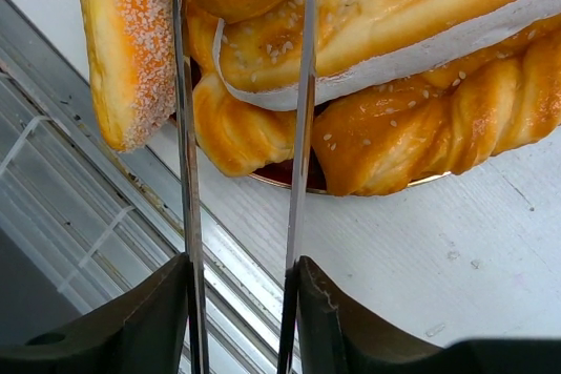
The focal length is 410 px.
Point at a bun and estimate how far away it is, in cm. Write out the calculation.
Position in the image: (124, 2)
Edges: (89, 57), (172, 46)
Size in the image = √((172 - 89)² + (57 - 46)²) = 84 px
Physical size ≈ 4.4 cm
Distance from the camera = focal length · physical size / size in the image = 410 · 4.4 / 84 = 21.5 cm
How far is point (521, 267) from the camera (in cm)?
26.2
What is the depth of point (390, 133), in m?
0.211
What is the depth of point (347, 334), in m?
0.078
